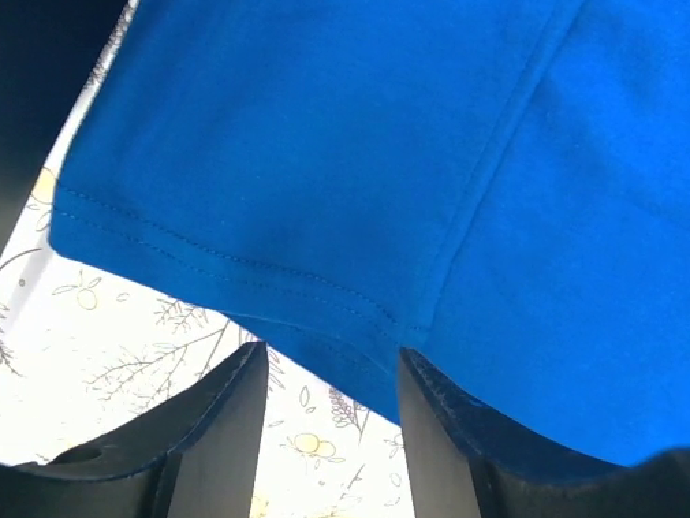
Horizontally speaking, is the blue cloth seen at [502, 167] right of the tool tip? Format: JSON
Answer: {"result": true}
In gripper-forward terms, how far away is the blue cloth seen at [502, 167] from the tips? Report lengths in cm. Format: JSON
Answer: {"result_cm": 4.0}
